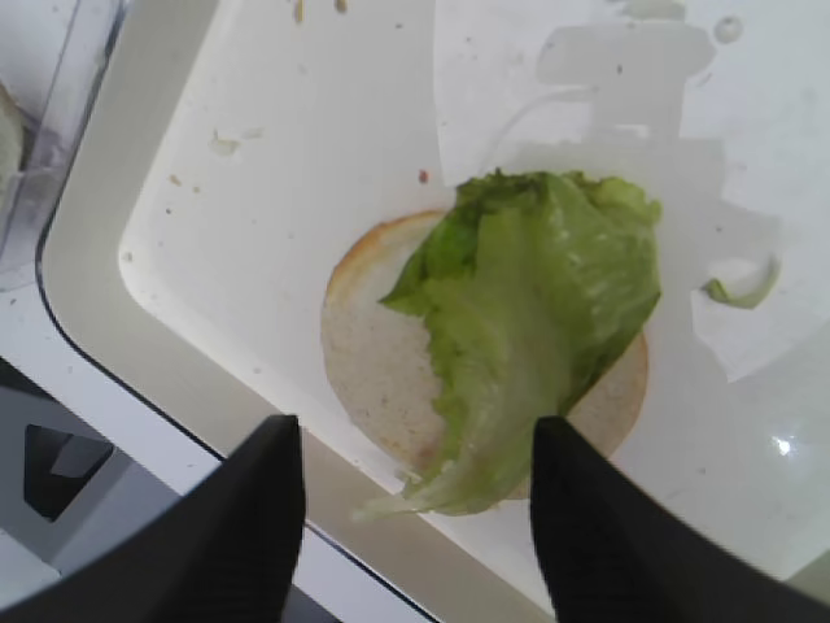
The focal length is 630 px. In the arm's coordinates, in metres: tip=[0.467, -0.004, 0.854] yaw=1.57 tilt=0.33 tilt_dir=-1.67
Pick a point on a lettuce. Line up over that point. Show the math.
Lettuce: at (537, 312)
Where the gripper would land: (479, 355)
Gap right in the picture ~ 0.015 m
Gap up in the picture ~ 0.017 m
Picture right, in the arm's axes = (cos(yaw), sin(yaw)) = (cos(1.57), sin(1.57)) = (0.001, 1.000)
Picture up, in the arm's axes = (-sin(yaw), cos(yaw)) = (-1.000, 0.001)
Move = gap right * picture right + gap up * picture up = 0.015 * (0.001, 1.000) + 0.017 * (-1.000, 0.001) = (-0.017, 0.015) m
Target = tip + move = (0.467, -0.004) + (-0.017, 0.015) = (0.450, 0.011) m
Length of the move = sqrt((-0.017)**2 + 0.015**2) = 0.023 m
Lined up already (within 0.02 m)? 0.023 >= 0.02, so no
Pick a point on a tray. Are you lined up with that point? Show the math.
Tray: at (143, 280)
Where the gripper would land: (479, 355)
Gap right in the picture ~ -0.125 m
Gap up in the picture ~ -0.001 m
Picture right, in the arm's axes = (cos(yaw), sin(yaw)) = (cos(1.57), sin(1.57)) = (0.001, 1.000)
Picture up, in the arm's axes = (-sin(yaw), cos(yaw)) = (-1.000, 0.001)
Move = gap right * picture right + gap up * picture up = -0.125 * (0.001, 1.000) + (-0.001) * (-1.000, 0.001) = (0.001, -0.125) m
Target = tip + move = (0.467, -0.004) + (0.001, -0.125) = (0.468, -0.129) m
Length of the move = sqrt(0.001**2 + (-0.125)**2) = 0.125 m
Lined up (within 0.02 m)? 0.125 >= 0.02, so no
